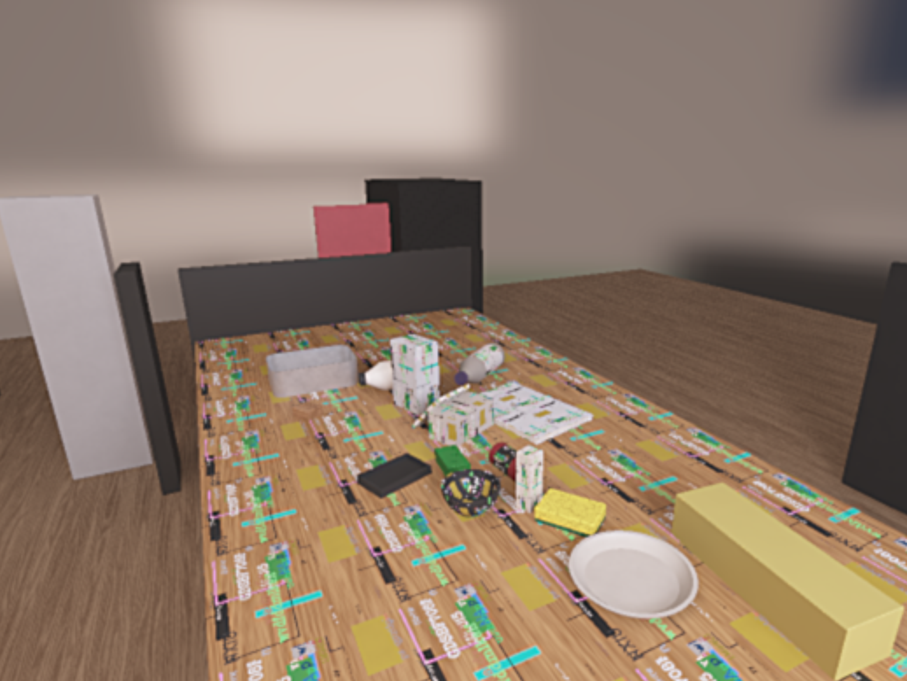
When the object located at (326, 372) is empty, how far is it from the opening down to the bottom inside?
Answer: 2.3 inches
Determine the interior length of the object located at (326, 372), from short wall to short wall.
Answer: 7.3 inches
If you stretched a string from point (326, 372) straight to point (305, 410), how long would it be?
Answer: 6.2 inches
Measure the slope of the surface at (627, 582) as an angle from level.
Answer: 0 degrees
